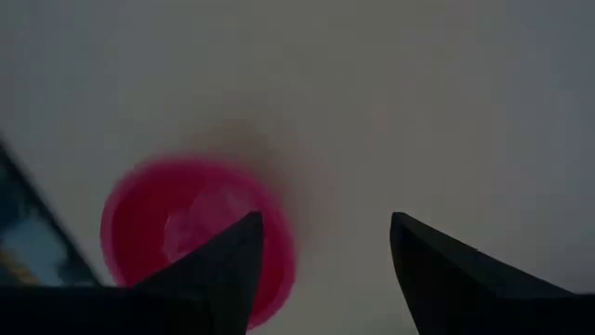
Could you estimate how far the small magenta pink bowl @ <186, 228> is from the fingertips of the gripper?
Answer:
about 6.4 in
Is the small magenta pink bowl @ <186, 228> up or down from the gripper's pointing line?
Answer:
down
